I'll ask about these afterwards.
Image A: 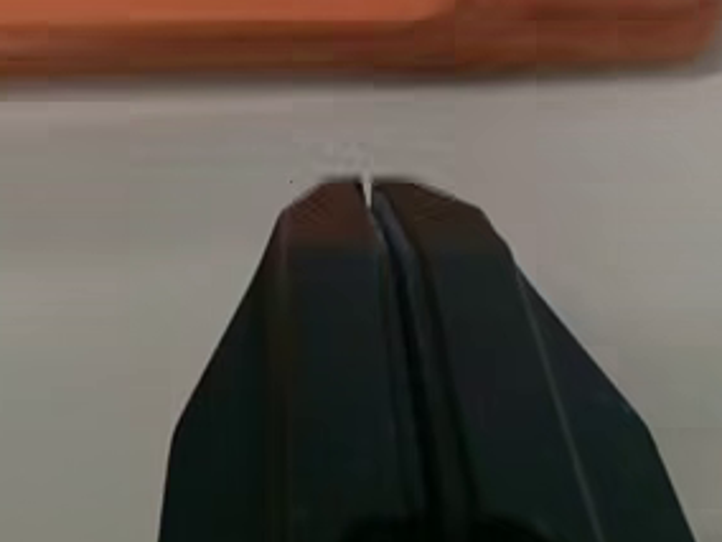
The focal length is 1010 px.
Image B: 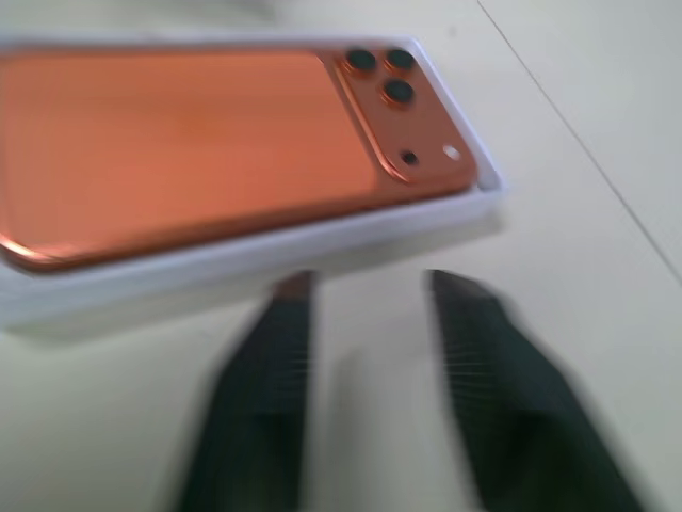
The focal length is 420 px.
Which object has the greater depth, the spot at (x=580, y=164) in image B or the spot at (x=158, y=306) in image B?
The spot at (x=580, y=164) in image B

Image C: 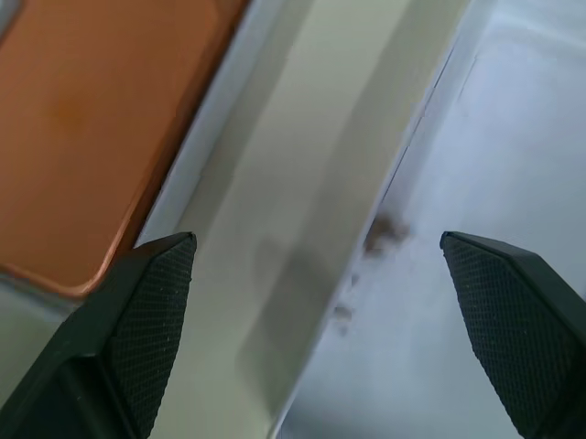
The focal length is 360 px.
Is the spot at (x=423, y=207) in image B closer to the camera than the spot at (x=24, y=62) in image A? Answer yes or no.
No

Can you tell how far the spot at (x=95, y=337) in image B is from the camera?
~11.4 cm

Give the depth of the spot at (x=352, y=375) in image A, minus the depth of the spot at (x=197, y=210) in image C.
-8.3 cm

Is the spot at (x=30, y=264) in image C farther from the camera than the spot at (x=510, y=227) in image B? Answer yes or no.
No

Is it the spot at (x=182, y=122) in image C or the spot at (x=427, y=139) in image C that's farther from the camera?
The spot at (x=427, y=139) in image C

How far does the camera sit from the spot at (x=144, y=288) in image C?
~6.8 cm

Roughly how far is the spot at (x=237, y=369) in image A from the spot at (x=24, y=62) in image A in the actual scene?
~8.1 cm

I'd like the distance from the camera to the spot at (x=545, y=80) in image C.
~15.9 cm

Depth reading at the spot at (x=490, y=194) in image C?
~14.9 cm

